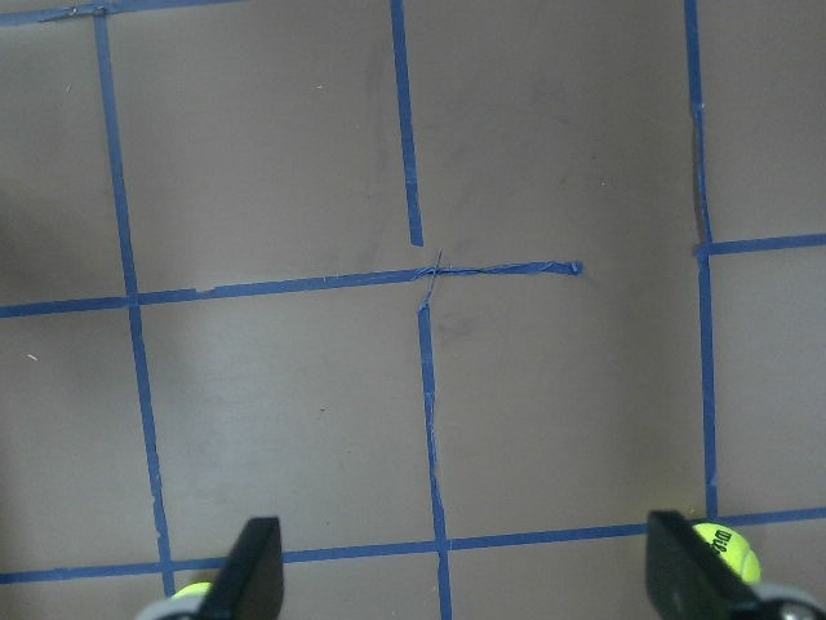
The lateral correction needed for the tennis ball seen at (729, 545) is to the right.
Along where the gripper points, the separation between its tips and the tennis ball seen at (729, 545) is 0.307 meters.
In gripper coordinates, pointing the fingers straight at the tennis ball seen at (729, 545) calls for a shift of 0.238 meters to the right and 0.163 meters down.
